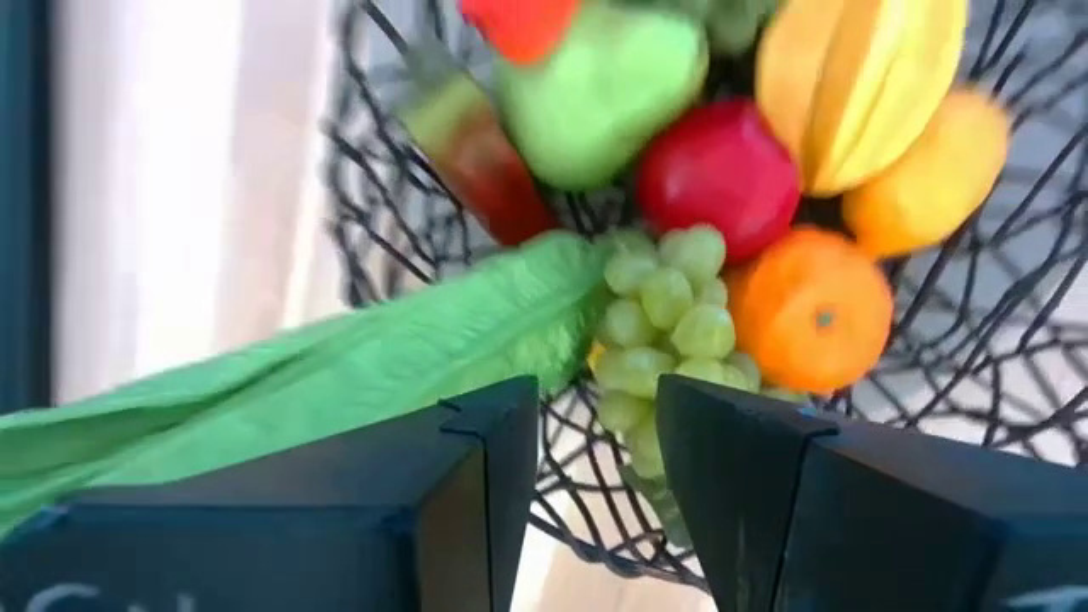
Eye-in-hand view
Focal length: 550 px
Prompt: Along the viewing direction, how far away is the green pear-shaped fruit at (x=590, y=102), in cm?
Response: 20.8

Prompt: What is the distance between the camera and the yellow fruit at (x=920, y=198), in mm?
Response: 223

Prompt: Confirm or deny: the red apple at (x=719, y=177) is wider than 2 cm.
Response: yes

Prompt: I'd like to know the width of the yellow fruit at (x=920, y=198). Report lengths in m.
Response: 0.037

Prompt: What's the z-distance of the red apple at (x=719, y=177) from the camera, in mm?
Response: 216

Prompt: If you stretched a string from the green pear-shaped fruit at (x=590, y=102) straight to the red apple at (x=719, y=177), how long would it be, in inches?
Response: 2.3

